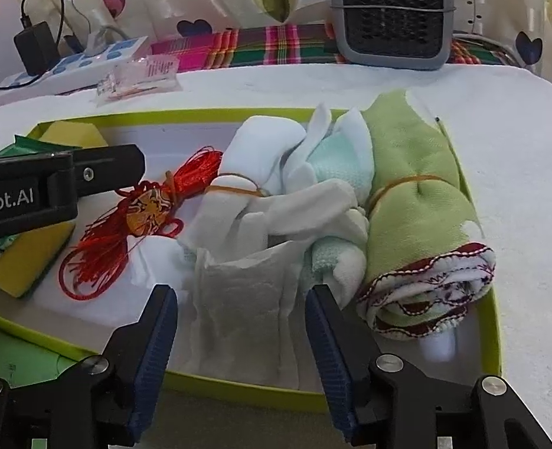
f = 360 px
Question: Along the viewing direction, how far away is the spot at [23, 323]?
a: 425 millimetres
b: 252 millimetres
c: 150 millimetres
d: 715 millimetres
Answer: c

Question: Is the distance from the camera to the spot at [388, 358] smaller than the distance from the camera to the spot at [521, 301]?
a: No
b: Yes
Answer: b

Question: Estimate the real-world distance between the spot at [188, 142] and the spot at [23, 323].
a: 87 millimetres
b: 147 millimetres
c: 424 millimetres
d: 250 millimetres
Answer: b

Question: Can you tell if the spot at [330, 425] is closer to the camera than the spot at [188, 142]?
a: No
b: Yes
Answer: b

